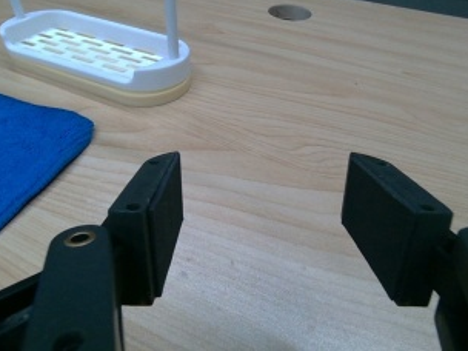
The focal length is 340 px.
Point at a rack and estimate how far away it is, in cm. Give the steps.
Position in the image: (96, 54)
Edge pixels: (3, 43), (187, 43)
Size in the image = 187 − 3 = 184 px
Actual size ≈ 15.0 cm
Depth = focal length × actual size ÷ size in the image = 340 × 15.0 ÷ 184 = 27.7 cm
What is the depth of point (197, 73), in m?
0.279
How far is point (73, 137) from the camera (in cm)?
20.8
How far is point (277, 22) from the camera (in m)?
0.362
